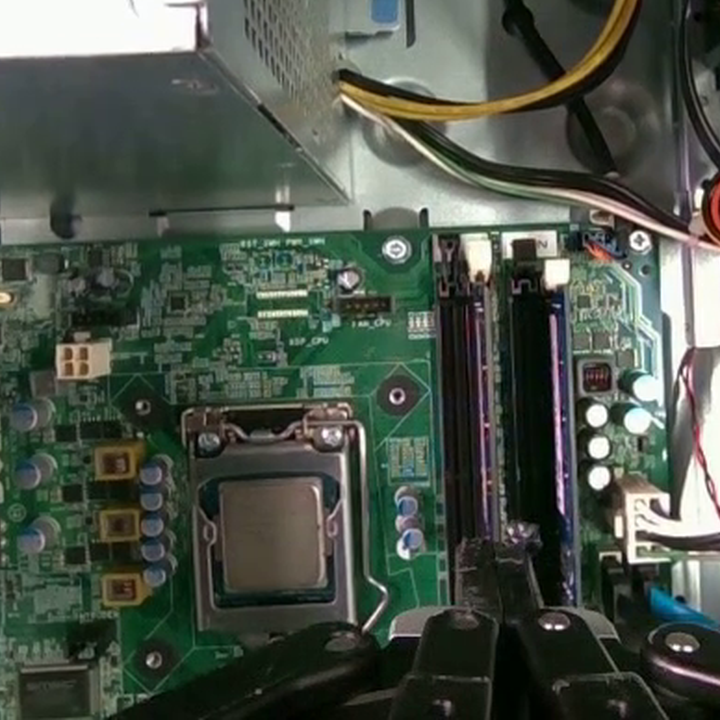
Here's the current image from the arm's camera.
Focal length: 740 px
Does a 3 inches opening suffice to grasp the square silver processor socket across its width?
Yes.
